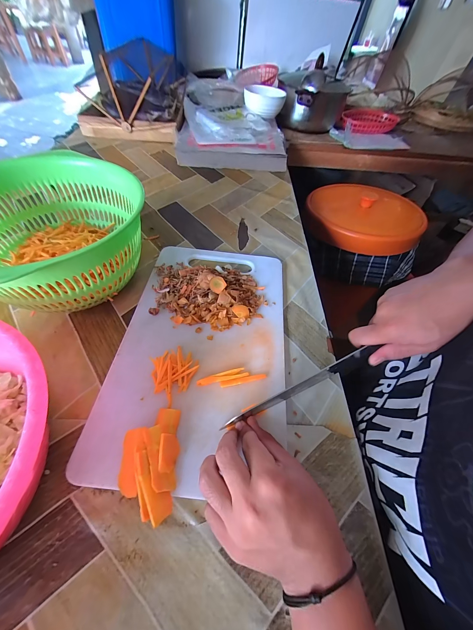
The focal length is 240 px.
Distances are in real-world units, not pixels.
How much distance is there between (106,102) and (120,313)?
729mm

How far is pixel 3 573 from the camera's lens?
0.582 feet

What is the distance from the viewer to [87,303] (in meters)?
0.282

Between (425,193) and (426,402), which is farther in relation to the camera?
(425,193)

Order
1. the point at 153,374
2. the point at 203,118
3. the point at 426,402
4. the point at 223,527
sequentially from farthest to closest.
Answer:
1. the point at 203,118
2. the point at 153,374
3. the point at 426,402
4. the point at 223,527

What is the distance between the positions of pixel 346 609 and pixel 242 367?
193mm

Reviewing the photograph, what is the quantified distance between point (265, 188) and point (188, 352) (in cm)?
45.4

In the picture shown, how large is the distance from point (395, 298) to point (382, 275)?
47.4 cm

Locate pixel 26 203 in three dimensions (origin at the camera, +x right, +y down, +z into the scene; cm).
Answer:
(-28.9, -15.4, 32.8)

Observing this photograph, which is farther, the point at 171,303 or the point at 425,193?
the point at 425,193

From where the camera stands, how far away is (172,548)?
0.191 metres

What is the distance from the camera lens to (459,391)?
18.6 centimetres

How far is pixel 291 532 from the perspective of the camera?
0.517ft

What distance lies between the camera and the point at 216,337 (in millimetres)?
307

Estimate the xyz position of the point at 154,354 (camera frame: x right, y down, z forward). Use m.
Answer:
(-0.098, 0.048, 0.285)

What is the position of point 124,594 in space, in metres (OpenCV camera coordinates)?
(-0.082, 0.206, 0.176)

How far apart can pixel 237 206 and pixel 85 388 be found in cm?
42.6

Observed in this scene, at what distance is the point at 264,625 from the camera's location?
0.555 ft

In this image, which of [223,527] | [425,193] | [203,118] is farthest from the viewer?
[425,193]

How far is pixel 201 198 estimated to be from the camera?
1.710 feet

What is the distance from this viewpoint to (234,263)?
0.398m

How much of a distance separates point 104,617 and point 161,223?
47.7cm

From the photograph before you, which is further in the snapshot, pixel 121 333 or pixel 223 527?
pixel 121 333
